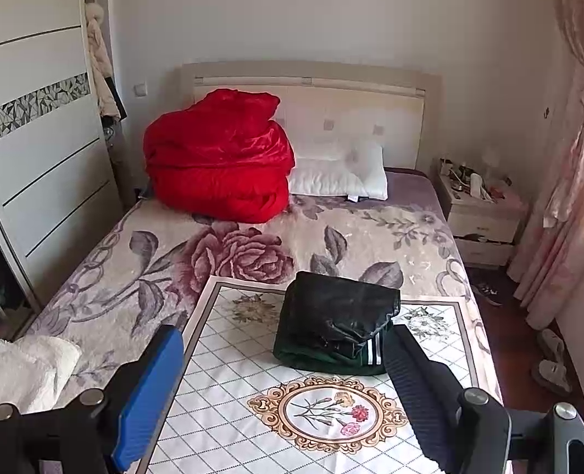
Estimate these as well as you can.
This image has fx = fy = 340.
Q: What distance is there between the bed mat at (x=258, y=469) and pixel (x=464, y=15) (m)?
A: approx. 2.39 meters
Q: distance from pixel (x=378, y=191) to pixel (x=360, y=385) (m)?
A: approx. 1.04 meters
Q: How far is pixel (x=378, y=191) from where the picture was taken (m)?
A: approx. 1.68 meters
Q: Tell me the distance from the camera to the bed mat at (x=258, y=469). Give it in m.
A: approx. 0.71 meters
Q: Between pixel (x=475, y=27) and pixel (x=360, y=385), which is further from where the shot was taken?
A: pixel (x=475, y=27)
